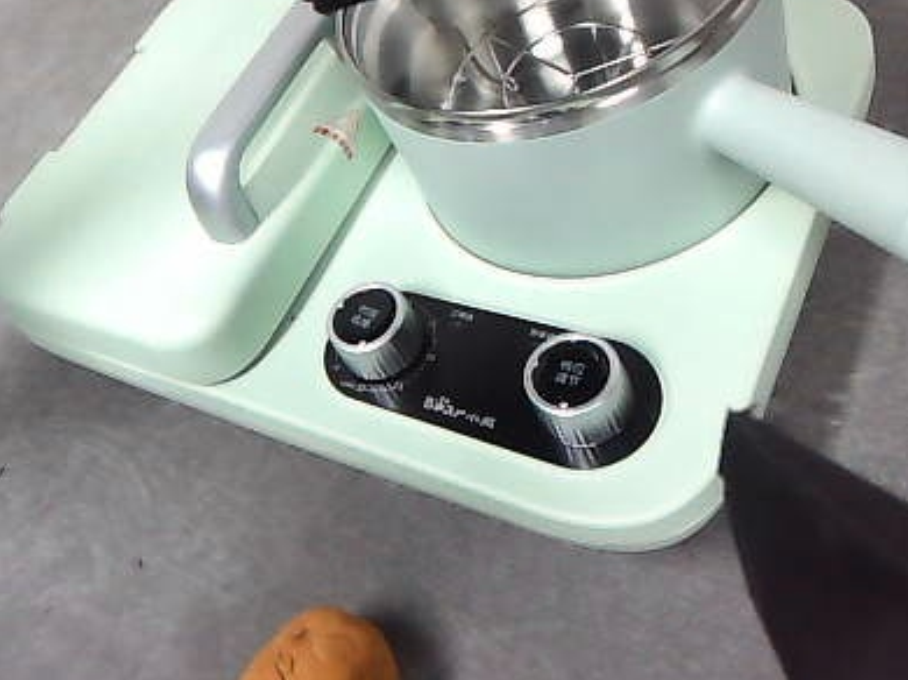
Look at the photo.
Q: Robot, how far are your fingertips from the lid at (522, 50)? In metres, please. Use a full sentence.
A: The separation between the fingertips and the lid at (522, 50) measures 0.304 m.
